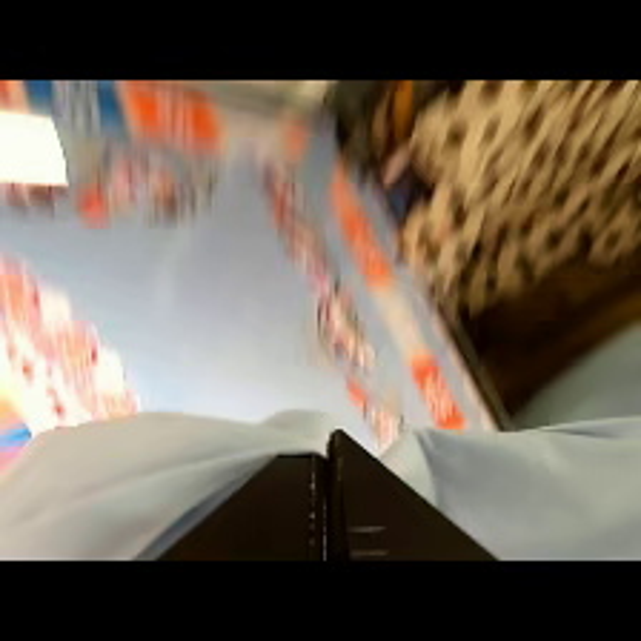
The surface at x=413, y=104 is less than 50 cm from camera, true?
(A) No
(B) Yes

A

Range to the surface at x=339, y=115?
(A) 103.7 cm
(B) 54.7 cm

A

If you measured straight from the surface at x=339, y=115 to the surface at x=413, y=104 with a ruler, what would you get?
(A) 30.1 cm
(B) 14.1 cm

B

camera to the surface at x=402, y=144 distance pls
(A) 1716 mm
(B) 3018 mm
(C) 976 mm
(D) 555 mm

C

